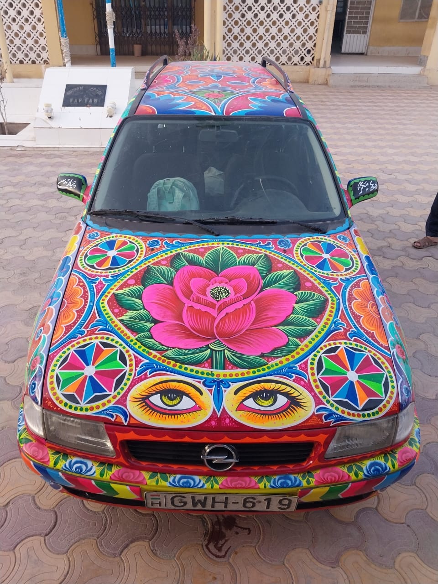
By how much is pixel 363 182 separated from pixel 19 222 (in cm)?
386

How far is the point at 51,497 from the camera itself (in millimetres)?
2209

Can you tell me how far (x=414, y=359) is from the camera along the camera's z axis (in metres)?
3.14

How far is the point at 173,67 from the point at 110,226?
7.23 ft

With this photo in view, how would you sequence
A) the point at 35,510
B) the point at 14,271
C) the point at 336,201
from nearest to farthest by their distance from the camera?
the point at 35,510 → the point at 336,201 → the point at 14,271

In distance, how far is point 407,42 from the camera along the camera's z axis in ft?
52.7

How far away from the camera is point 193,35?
11.3 meters

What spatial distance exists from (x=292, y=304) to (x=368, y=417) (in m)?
0.59

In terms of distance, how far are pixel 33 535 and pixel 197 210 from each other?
6.00ft

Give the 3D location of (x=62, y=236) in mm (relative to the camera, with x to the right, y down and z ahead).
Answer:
(-1663, -590, 4668)

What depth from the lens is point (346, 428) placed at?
5.46 feet

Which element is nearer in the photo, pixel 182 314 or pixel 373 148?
pixel 182 314

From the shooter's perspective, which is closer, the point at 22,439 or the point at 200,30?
the point at 22,439

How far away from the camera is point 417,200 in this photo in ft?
18.8

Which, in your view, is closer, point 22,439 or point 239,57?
point 22,439

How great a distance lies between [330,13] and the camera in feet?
40.3

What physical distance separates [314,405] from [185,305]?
0.71m

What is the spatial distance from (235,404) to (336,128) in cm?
843

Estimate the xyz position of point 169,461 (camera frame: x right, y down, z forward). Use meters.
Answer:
(-0.19, 0.66, 1.70)

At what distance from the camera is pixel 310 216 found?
2.54 m

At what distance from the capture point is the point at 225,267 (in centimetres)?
218

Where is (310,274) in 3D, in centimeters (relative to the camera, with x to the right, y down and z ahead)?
(46, -9, 218)

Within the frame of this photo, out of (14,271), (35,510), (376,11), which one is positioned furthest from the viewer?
(376,11)
